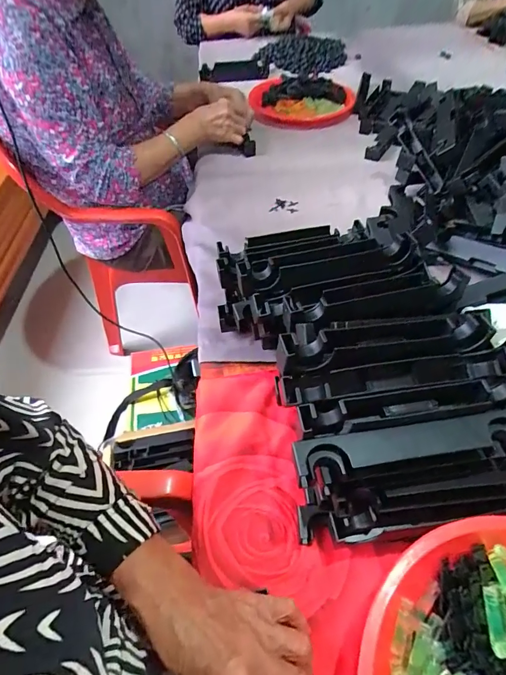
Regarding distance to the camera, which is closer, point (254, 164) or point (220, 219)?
point (220, 219)

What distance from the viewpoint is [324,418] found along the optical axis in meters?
0.329

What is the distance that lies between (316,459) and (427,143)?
0.643 metres

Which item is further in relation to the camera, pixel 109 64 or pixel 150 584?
pixel 109 64

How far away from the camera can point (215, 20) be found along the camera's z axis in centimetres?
141.3

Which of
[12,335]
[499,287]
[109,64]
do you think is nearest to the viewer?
[499,287]

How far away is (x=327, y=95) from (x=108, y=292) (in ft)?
2.562

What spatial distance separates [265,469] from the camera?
41.8 cm

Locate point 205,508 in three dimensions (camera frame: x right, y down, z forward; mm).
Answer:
(-48, 173, 397)

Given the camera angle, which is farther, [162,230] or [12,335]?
[12,335]

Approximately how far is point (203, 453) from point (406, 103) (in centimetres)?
90.8

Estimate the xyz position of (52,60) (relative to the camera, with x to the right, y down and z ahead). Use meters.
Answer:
(-0.333, -0.460, 0.650)

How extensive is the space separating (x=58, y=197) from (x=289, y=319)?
71.4cm

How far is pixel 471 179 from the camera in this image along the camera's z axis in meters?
0.611

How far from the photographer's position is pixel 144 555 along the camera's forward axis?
0.313 m

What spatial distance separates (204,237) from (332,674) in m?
0.594

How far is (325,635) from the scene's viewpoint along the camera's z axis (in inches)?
13.03

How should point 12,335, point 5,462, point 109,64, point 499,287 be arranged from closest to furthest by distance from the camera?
point 5,462, point 499,287, point 109,64, point 12,335

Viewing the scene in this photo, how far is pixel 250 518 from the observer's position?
0.390m

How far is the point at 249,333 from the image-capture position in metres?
0.529

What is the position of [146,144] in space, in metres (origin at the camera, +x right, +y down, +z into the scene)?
(-0.211, -0.383, 0.777)

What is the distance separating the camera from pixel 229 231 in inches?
26.59

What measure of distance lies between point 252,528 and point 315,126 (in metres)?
0.900
